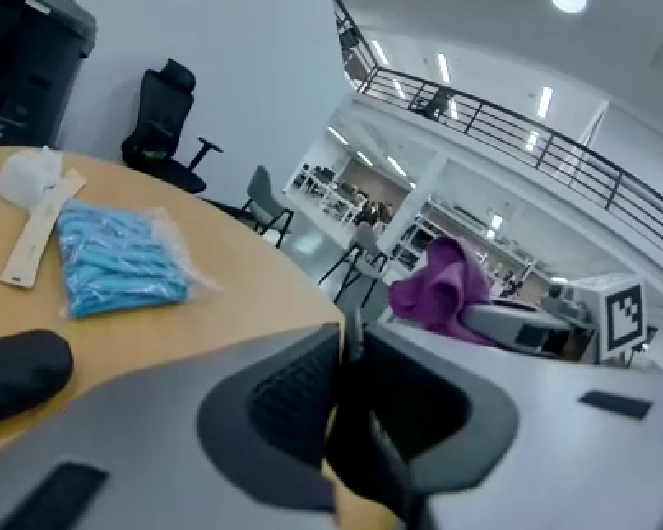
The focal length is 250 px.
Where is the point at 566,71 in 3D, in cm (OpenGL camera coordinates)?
(405.0, 303.3, -230.1)

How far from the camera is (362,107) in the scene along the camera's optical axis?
4.248 meters

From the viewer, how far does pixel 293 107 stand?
230.2 centimetres

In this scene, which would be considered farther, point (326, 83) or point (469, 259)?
point (326, 83)

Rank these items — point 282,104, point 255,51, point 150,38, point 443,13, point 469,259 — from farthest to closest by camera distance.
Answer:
point 443,13 → point 282,104 → point 255,51 → point 150,38 → point 469,259

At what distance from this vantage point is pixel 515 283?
118.65 inches

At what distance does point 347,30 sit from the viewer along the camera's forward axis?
3.287 metres

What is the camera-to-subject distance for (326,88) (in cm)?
236.4

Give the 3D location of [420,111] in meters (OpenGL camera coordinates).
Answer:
(1.708, 2.895, -3.942)

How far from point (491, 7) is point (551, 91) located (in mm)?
2338

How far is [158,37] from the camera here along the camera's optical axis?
1.086 m

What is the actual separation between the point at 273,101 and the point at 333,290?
2148mm

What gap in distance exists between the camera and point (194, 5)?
3.435ft

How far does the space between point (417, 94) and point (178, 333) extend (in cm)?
539.7

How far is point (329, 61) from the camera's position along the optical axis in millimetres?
2119

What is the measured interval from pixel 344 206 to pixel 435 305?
262.75 inches

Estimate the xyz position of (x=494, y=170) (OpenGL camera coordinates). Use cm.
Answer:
(249.1, 134.0, -312.3)

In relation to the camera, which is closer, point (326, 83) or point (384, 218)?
point (326, 83)

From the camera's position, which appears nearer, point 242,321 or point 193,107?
point 242,321

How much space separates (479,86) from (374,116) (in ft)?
12.345

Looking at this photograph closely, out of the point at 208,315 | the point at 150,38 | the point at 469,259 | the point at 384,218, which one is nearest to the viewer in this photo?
the point at 469,259

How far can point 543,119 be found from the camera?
4221 mm

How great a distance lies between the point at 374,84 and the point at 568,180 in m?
4.383
